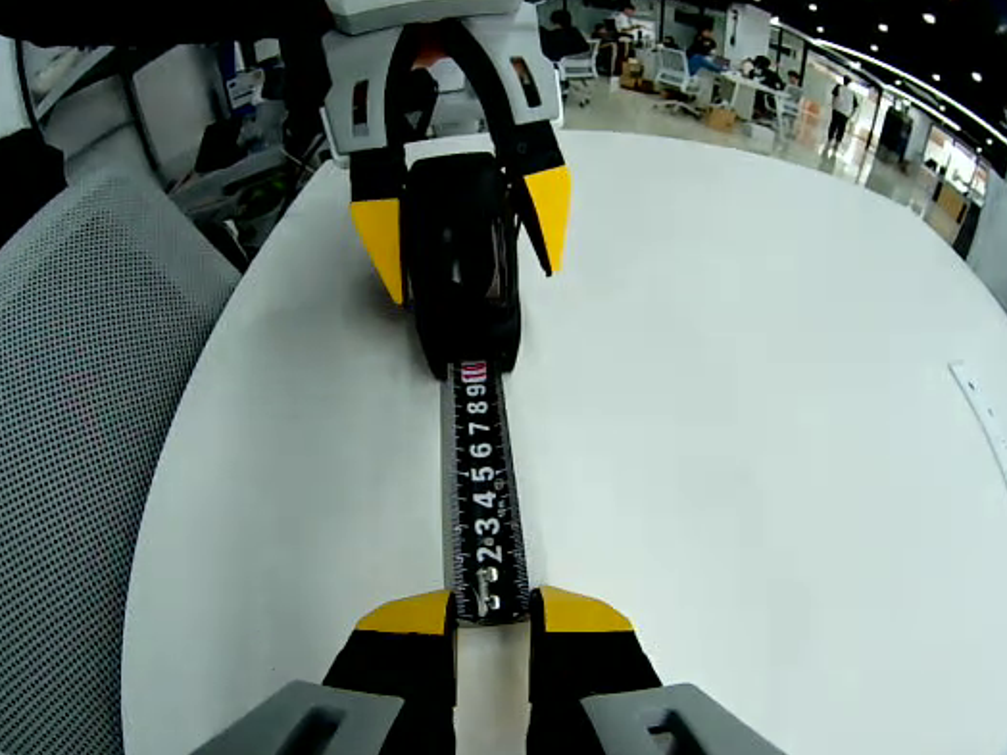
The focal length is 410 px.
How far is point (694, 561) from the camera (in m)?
0.13
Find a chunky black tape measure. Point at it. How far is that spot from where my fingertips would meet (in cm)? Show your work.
Where the fingertips would meet: at (507, 577), depth ~ 12.5 cm
Chunky black tape measure: at (487, 579), depth ~ 12.0 cm
Forward = object depth - fingertip depth = 12.0 - 12.5 = -0.5 cm
Right of the fingertips ~ -0.7 cm
Down from the fingertips ~ -0.2 cm
Straight-line distance = sqrt(forward**2 + right**2 + down**2) = sqrt((-0.5)**2 + (-0.7)**2 + (-0.2)**2) = 0.9 cm
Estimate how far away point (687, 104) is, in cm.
300.9
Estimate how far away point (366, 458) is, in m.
0.17
